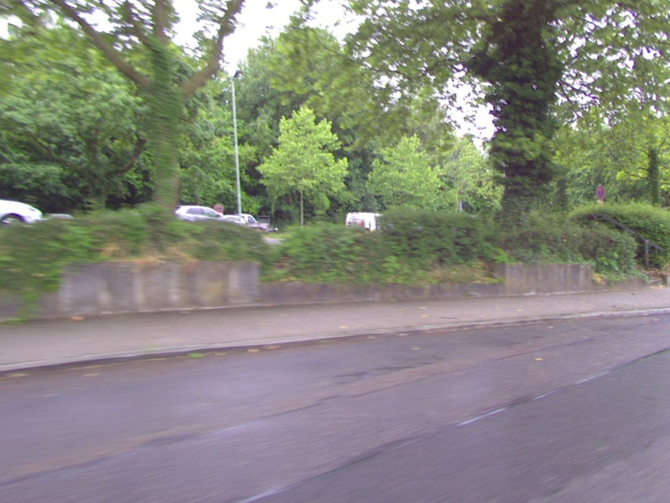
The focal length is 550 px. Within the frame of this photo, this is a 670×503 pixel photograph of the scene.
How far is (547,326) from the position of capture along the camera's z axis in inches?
356

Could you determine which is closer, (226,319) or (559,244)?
(226,319)

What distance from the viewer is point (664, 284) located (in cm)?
1535

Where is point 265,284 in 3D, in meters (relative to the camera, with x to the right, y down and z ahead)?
(-1.20, 0.55, 9.63)

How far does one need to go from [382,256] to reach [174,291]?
4.16m

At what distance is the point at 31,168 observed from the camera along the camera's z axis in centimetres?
4055

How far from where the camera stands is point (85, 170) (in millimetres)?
31403

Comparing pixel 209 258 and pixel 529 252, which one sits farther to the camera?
pixel 529 252

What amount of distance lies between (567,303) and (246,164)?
47.9m

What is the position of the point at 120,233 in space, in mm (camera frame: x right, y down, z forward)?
(-3304, -277, 8696)

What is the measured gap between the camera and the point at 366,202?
215 ft

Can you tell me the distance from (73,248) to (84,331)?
1.49 metres

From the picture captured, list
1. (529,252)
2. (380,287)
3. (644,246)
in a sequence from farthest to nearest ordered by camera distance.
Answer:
(644,246) → (529,252) → (380,287)

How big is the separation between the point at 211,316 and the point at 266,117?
50838 millimetres

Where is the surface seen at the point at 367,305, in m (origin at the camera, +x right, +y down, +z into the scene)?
(0.61, 0.94, 9.88)

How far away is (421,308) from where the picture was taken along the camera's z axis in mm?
9815

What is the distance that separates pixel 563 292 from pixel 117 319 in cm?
943

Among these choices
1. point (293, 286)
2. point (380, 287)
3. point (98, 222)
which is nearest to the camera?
point (98, 222)

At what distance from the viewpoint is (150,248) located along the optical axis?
29.5 feet

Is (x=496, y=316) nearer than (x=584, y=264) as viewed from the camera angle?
Yes

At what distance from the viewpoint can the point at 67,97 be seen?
89.7ft

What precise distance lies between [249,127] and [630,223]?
45.3m

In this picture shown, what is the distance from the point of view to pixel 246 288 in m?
9.46
